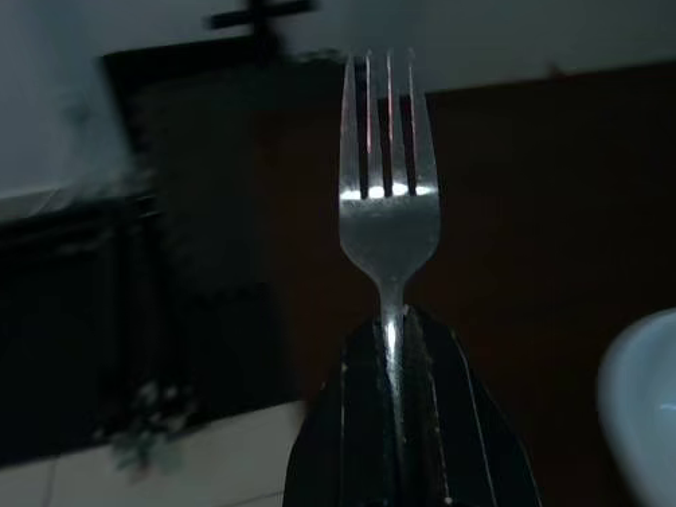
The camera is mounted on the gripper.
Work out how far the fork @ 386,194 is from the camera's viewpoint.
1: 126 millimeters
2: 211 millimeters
1: 126 millimeters
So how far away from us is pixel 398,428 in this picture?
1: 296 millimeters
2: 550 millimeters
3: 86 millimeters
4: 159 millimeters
3: 86 millimeters
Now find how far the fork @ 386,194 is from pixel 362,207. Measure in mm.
6 millimeters
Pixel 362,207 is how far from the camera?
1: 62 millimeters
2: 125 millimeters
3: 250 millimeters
2: 125 millimeters
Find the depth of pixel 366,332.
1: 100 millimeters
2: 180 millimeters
1: 100 millimeters
